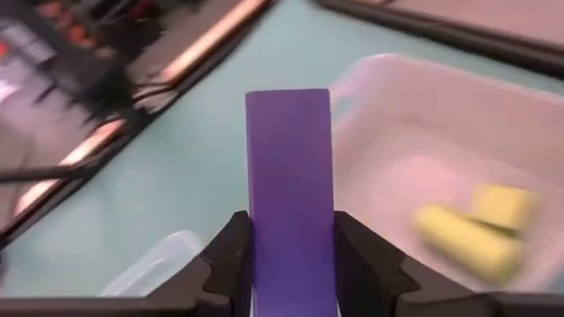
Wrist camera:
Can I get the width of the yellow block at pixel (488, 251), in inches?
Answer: 1
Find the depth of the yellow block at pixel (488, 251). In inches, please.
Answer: 8
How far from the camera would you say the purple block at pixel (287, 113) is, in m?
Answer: 0.10
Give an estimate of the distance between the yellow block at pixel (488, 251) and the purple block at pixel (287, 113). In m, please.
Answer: 0.19
